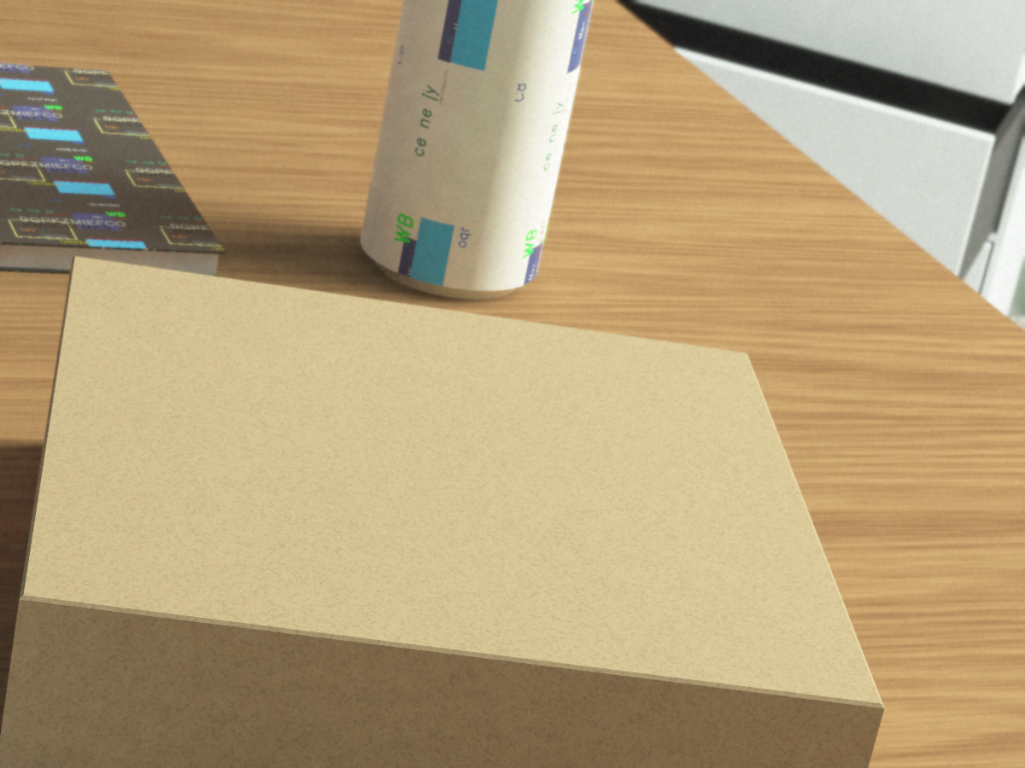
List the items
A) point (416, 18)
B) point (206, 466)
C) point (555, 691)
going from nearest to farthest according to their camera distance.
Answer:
point (555, 691) → point (206, 466) → point (416, 18)

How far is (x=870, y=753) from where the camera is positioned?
67.7 cm

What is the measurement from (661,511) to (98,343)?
158mm

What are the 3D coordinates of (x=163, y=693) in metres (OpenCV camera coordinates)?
(-0.079, 0.070, 0.655)

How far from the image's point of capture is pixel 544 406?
2.603 ft

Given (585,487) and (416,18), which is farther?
(416,18)

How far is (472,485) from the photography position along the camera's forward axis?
29.09 inches

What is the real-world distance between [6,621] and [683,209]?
1.525 ft

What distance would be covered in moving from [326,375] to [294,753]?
14.8 cm

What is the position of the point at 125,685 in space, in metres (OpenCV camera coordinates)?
(-0.087, 0.068, 0.654)

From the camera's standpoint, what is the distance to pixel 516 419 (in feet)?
2.566

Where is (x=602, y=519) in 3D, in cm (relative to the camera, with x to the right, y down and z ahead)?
(2.3, 3.4, 73.5)

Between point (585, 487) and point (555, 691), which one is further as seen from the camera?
point (585, 487)

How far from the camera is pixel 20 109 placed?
1.080 m

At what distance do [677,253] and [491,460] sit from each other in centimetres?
36.1

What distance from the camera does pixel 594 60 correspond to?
1317mm

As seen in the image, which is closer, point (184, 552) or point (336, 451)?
point (184, 552)

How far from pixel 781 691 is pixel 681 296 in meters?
0.406

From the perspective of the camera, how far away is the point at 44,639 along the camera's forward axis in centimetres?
64.7

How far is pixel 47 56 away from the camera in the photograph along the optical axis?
1.176 m

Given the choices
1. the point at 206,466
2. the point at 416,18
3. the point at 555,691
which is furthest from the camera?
the point at 416,18

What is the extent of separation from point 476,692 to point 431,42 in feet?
1.219

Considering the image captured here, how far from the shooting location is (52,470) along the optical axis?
0.702 metres
